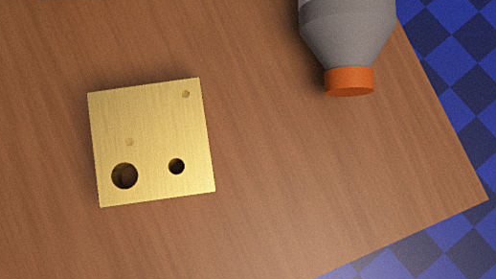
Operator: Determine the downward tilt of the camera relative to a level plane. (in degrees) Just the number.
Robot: 82
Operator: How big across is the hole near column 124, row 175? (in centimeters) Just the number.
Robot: 1.6
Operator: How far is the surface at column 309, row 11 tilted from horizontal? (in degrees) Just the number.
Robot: 63
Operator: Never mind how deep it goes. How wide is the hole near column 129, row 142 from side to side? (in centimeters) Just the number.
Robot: 0.5
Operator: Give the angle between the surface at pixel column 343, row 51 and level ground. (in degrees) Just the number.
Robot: 40
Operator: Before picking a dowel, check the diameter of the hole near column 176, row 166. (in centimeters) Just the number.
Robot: 1.0
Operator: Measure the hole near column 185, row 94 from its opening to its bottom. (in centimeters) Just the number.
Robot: 0.6
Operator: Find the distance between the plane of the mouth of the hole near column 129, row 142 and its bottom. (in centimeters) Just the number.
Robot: 0.4
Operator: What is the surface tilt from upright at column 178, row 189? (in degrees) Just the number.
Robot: 90
